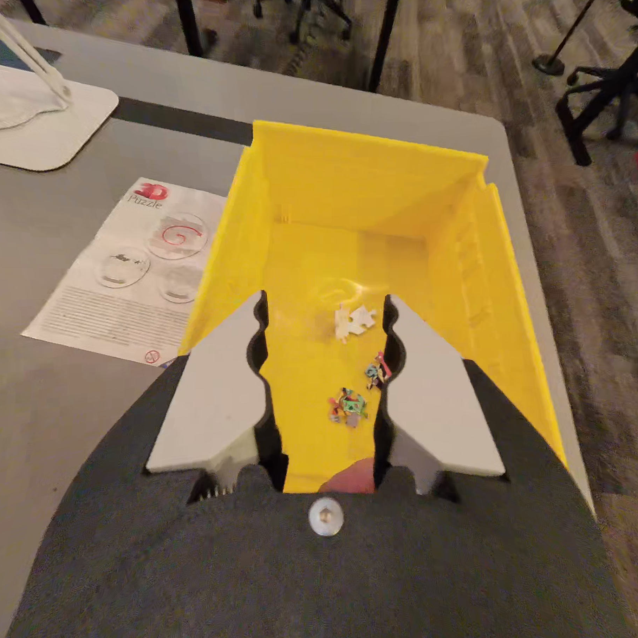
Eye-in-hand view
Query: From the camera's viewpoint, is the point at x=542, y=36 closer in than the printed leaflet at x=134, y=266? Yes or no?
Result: No
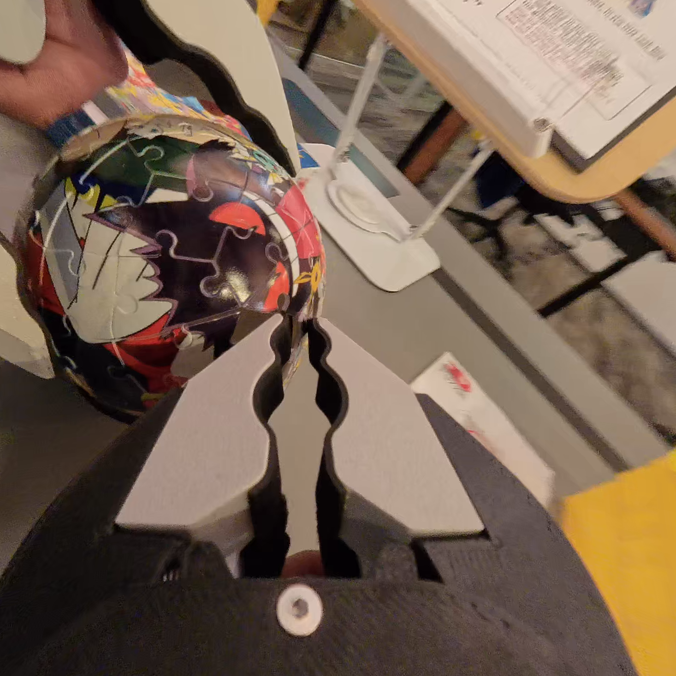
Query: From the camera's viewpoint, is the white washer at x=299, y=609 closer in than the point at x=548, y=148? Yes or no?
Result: Yes
